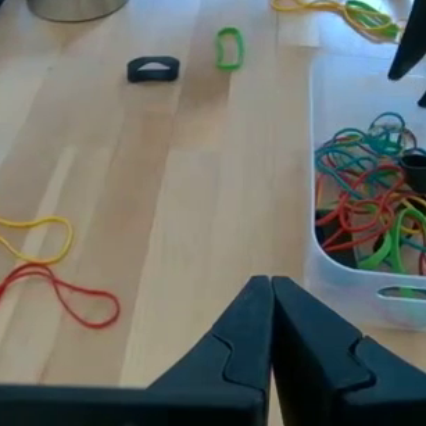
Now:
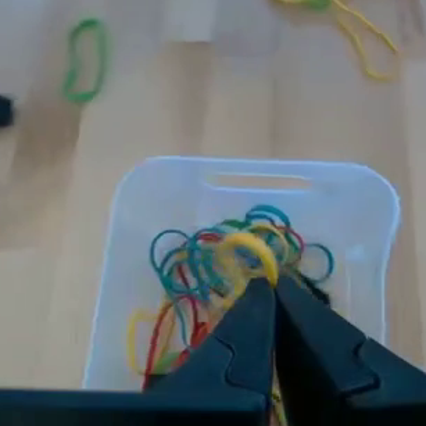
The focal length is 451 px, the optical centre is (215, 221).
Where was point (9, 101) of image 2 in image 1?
[178, 62]
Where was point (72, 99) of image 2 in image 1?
[222, 68]
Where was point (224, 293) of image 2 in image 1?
[358, 171]
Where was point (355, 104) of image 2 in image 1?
out of view
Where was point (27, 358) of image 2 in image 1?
[206, 214]
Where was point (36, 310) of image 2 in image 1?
[210, 185]
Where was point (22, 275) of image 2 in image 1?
[196, 164]
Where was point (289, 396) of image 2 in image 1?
on the gripper
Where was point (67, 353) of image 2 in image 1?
[238, 211]
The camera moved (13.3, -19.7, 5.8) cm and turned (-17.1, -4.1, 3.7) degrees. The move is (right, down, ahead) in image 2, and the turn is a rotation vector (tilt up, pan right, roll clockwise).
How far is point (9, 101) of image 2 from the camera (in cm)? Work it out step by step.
Match in image 1: (178, 62)
Lens distortion: small
Without the rotation = (178, 62) rotated by (17.1, 4.1, -3.7) degrees = (190, -109)
Disparity in y = -109 − 101 = -210 px
Pixels from centre = -109 − 221 = -330 px
Depth = (focal length × move down − pixels from centre × move ahead) ÷ disparity = (451 × (-19.7) − (-330) × 5.8) ÷ (-210) = (-8884.7 − (-1914)) ÷ (-210) = -6970.7 ÷ (-210) = 33.2 cm
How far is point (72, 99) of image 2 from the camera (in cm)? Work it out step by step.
Match in image 1: (222, 68)
Lens distortion: small
Without the rotation = (222, 68) rotated by (17.1, 4.1, -3.7) degrees = (242, -107)
Disparity in y = -107 − 99 = -206 px
Pixels from centre = -107 − 221 = -328 px
Depth = (focal length × move down − pixels from centre × move ahead) ÷ disparity = (451 × (-19.7) − (-328) × 5.8) ÷ (-206) = (-8884.7 − (-1902.4)) ÷ (-206) = -6982.3 ÷ (-206) = 33.9 cm
